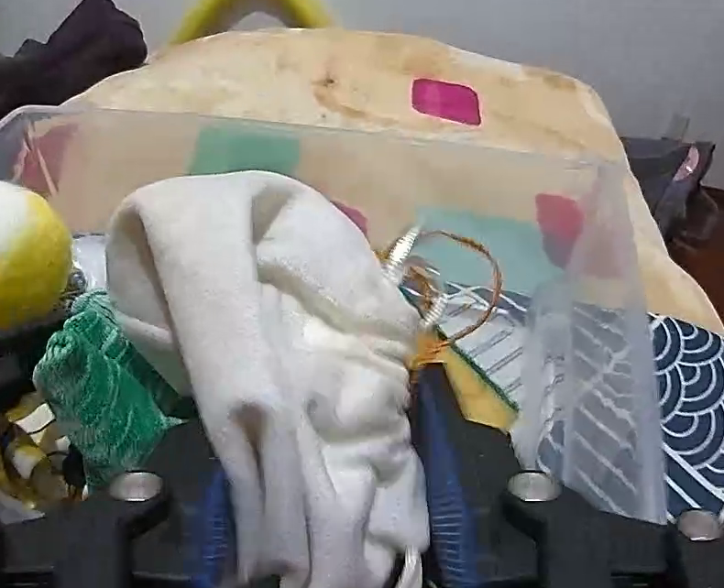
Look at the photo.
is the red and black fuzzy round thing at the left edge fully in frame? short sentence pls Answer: It's actually yellow and white, and it's cut off by the left edge.
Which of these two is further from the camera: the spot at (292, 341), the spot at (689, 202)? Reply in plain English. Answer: In this photo, of the spot at (292, 341) and the spot at (689, 202), the more distant one is the spot at (689, 202).
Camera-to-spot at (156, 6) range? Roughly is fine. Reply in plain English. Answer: In this image, the depth of the spot at (156, 6) is roughly 52 inches.
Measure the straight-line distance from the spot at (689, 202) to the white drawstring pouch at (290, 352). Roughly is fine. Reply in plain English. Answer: As the crow flies, the spot at (689, 202) to the white drawstring pouch at (290, 352) is 65 inches.
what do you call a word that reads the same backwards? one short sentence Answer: It's called a palindrome, like "level".
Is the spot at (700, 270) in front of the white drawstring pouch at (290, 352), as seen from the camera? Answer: no
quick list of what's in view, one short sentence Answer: A white fabric pouch, a clear plastic bin, a green cloth, a round fuzzy object, patterned fabrics and black gripper parts with blue pads.
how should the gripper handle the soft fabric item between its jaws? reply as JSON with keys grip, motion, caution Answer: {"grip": "firm pinch on a bunched fold", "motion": "lift straight up, slowly", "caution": "keep the cord from snagging on the bin or nearby items"}
